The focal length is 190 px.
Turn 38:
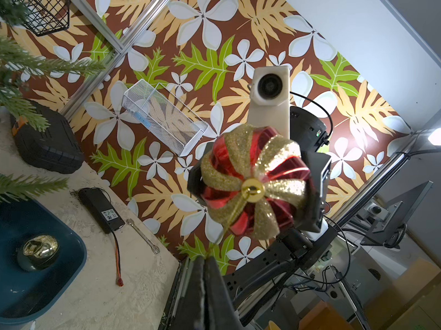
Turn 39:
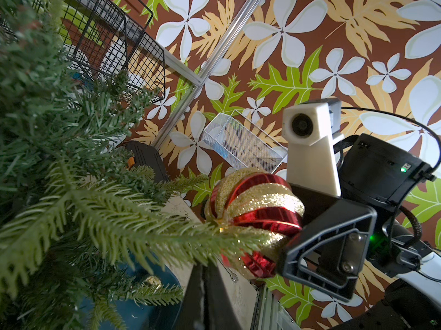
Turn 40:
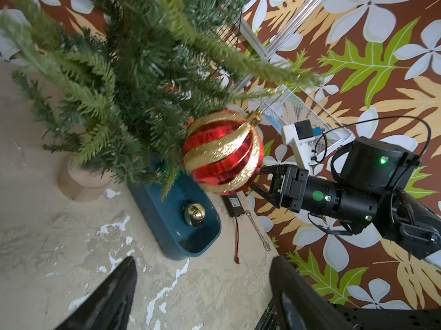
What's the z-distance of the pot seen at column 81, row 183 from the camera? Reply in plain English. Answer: Depth: 287 millimeters.
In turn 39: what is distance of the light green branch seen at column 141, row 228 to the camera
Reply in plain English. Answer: 91 millimeters from the camera.
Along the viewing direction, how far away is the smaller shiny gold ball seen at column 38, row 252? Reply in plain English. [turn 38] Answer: It's 281 millimeters away.
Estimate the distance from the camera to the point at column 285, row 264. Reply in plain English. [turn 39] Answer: 108 millimeters from the camera.
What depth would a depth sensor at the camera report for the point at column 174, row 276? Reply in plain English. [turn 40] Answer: I'd say 371 millimeters.
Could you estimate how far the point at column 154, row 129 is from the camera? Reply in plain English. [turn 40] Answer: That's 181 millimeters.
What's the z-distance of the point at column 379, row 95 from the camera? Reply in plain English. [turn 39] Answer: 599 millimeters or so.
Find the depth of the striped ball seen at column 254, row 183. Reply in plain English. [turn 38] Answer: I'd say 100 millimeters.
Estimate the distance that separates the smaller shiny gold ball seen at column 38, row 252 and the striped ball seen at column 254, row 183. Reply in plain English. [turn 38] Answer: They're about 389 millimeters apart.
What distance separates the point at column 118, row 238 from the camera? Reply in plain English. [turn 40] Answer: Roughly 330 millimeters.
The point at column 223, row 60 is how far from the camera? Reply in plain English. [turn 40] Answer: Maybe 142 millimeters.
